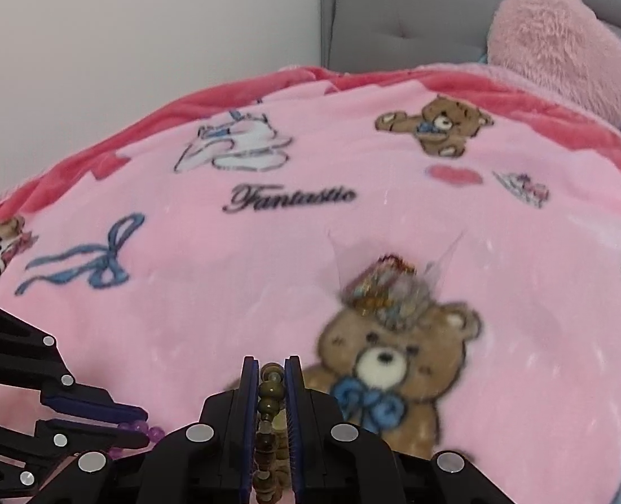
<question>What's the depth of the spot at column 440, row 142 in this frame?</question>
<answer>53.0 centimetres</answer>
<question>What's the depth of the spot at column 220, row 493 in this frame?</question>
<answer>6.0 centimetres</answer>
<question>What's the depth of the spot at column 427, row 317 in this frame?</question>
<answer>28.8 centimetres</answer>
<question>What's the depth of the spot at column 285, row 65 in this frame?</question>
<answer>108.6 centimetres</answer>
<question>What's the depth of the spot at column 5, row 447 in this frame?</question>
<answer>9.0 centimetres</answer>
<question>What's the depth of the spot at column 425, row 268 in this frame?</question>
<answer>33.6 centimetres</answer>
